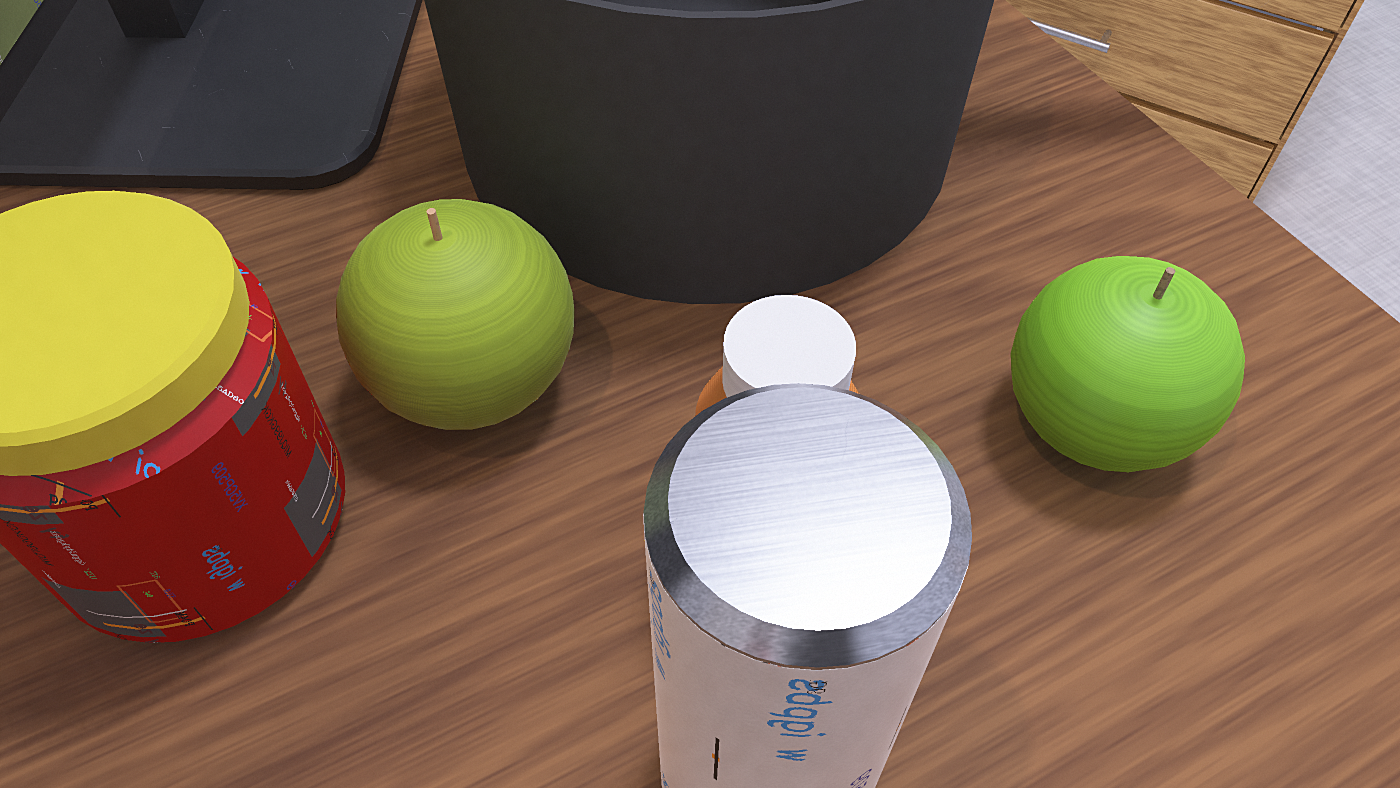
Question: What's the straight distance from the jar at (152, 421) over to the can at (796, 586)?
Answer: 0.155 metres

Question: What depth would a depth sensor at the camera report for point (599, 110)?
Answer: 0.315 metres

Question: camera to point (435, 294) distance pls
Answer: 0.296 metres

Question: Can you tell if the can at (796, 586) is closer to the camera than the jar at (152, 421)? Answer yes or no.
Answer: yes

